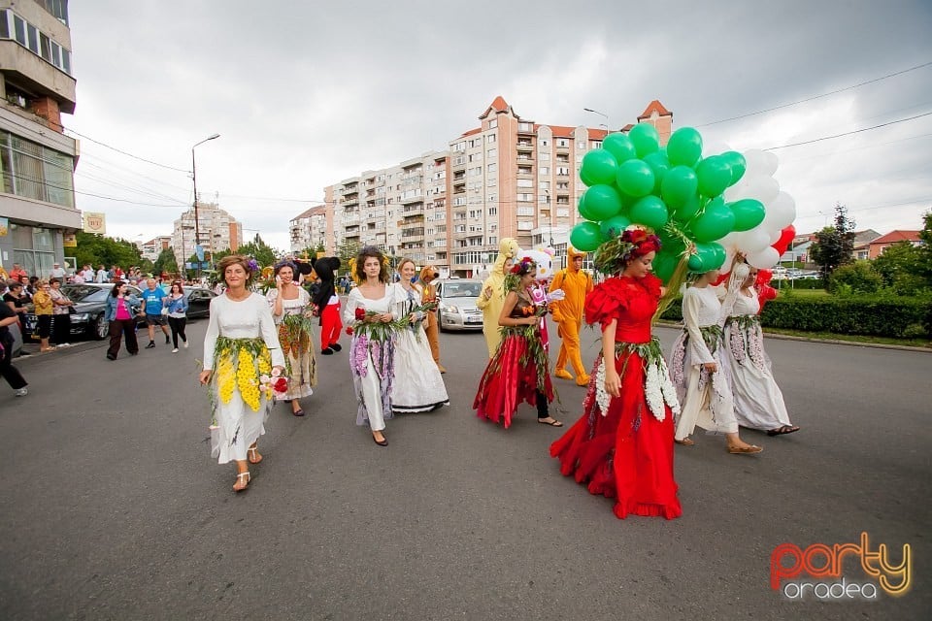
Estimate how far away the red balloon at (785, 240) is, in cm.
474.6
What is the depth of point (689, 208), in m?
3.580
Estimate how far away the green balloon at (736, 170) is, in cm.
357.8
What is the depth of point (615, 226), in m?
3.727
